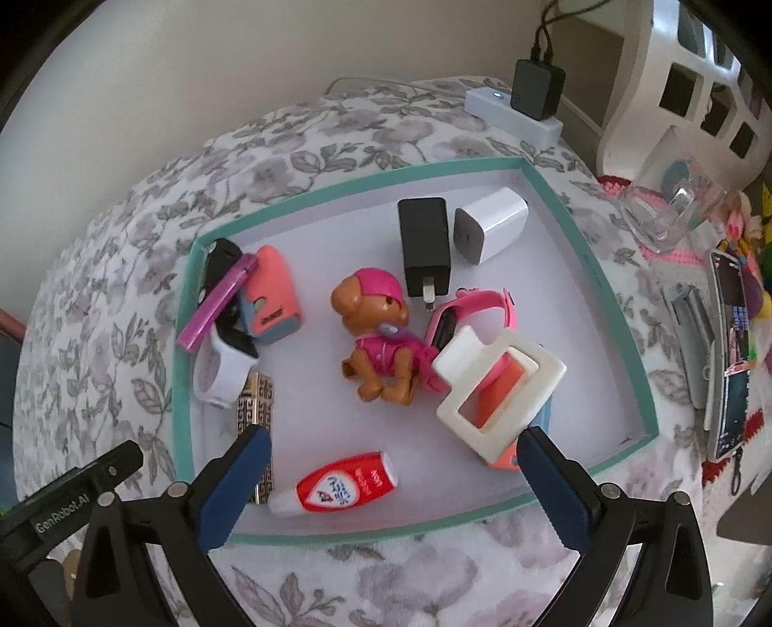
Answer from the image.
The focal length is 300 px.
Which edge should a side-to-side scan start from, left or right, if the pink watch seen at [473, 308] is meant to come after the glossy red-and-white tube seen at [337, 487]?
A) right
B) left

B

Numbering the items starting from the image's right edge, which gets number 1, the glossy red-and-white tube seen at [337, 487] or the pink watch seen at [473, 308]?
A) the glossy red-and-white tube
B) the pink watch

B

